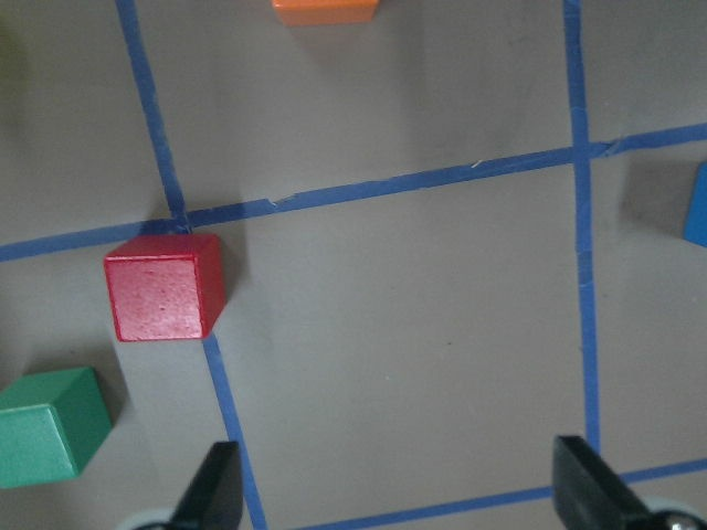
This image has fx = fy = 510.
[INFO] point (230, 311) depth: 32.8 cm
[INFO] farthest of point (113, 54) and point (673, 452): point (673, 452)
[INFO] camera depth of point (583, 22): 28.9 cm
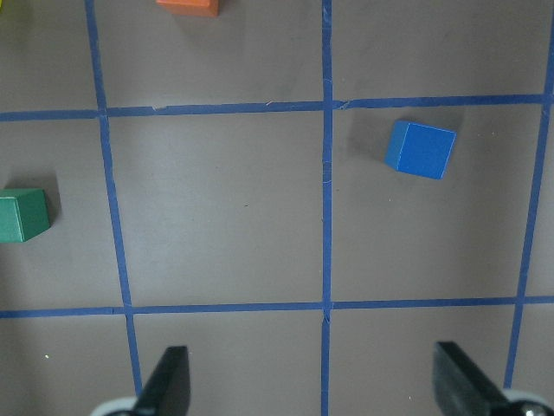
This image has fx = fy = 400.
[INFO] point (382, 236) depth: 47.4 cm
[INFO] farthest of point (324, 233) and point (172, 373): point (324, 233)
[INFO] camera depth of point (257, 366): 52.0 cm
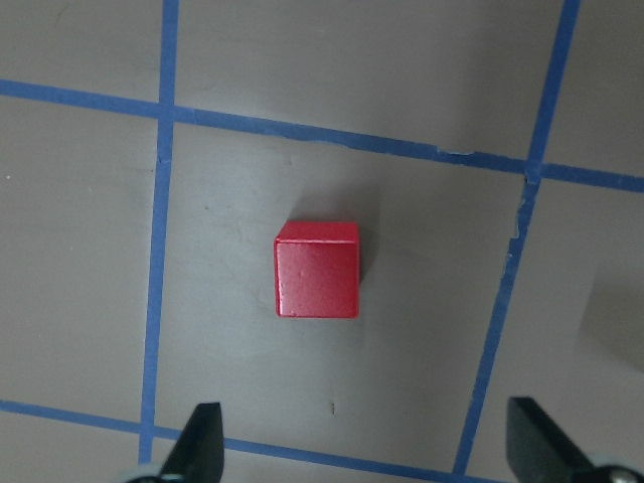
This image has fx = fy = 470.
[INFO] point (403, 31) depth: 28.2 cm
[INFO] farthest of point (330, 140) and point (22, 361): point (22, 361)
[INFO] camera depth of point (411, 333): 33.0 cm
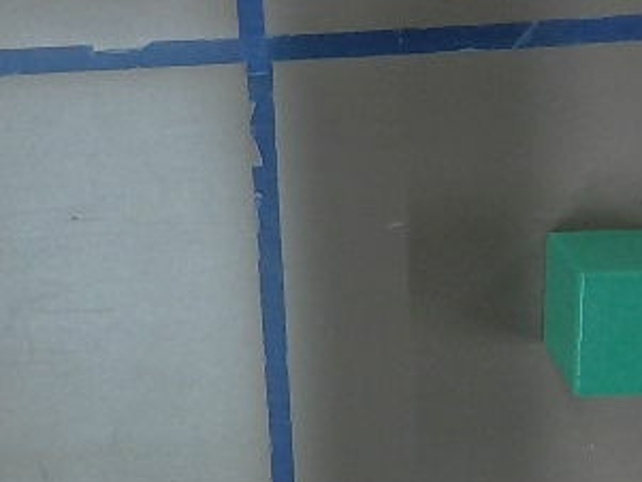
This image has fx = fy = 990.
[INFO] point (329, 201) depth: 40.0 cm
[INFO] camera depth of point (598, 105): 39.0 cm
